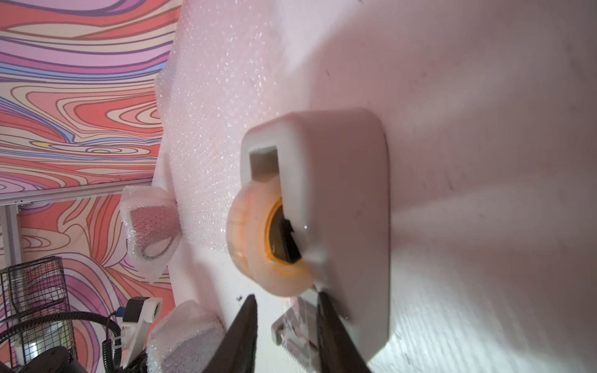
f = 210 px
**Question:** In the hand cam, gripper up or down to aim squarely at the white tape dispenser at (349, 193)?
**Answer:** up

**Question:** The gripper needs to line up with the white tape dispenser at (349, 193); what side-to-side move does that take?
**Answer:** 1.0 inches to the right

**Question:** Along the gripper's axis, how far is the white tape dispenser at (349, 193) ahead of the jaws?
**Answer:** 0.6 inches

